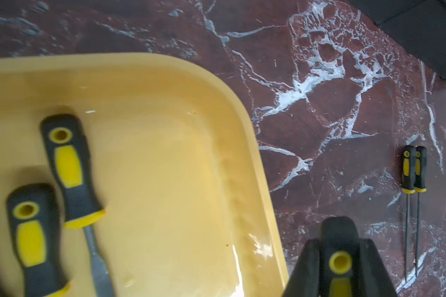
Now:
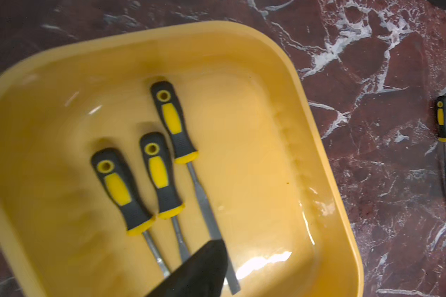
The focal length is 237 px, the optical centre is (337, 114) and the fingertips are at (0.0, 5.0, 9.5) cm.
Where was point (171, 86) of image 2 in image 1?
[77, 121]
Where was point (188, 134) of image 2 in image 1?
[92, 186]
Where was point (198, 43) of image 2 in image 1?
[120, 75]
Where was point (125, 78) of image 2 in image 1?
[9, 106]
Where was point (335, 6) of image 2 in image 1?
[308, 42]
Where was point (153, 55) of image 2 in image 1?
[56, 83]
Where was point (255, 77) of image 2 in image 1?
[200, 117]
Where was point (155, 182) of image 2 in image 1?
[24, 258]
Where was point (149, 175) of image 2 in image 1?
[14, 249]
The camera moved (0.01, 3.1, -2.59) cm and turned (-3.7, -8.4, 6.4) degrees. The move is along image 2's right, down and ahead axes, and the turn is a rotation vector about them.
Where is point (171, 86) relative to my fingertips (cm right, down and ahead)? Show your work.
Match in image 1: (77, 121)
Lens distortion: small
With the camera's turn undone = (77, 121) rotated by (3.7, 8.4, -6.4) degrees = (145, 129)
Disparity in y = 129 − 86 = 43 px
Pixels from centre = 129 − 114 = 15 px
Depth = (focal length × move down − pixels from centre × move ahead) / disparity = (237 × 3.1 − 15 × (-2.59)) / 43 = (734.7 − (-38.85)) / 43 = 773.55 / 43 = 18.0 cm
Right of the camera = (x − centre x) × depth / focal length = (171 − 337) × 18.0 / 237 = -12.6 cm
Down from the camera = (y − centre y) × depth / focal length = (86 − 114) × 18.0 / 237 = -2.1 cm
Offset = (right, down, depth) − fingertips = (-12.6, -2.1, 18.0) − (0.0, 5.0, 9.5) = (-12.6, -7.1, 8.5) cm
Between the fingers? no
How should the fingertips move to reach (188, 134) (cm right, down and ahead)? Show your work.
Match in image 1: (92, 186)
Lens distortion: small
With the camera's turn undone = (92, 186) rotated by (3.7, 8.4, -6.4) degrees = (165, 183)
Disparity in y = 183 − 134 = 49 px
Pixels from centre = 183 − 114 = 69 px
Depth = (focal length × move down − pixels from centre × move ahead) / disparity = (237 × 3.1 − 69 × (-2.59)) / 49 = (734.7 − (-178.71)) / 49 = 913.41 / 49 = 18.6 cm
Right of the camera = (x − centre x) × depth / focal length = (188 − 337) × 18.6 / 237 = -11.7 cm
Down from the camera = (y − centre y) × depth / focal length = (134 − 114) × 18.6 / 237 = 1.6 cm
Offset = (right, down, depth) − fingertips = (-11.7, 1.6, 18.6) − (0.0, 5.0, 9.5) = (-11.7, -3.4, 9.1) cm
Between the fingers? no
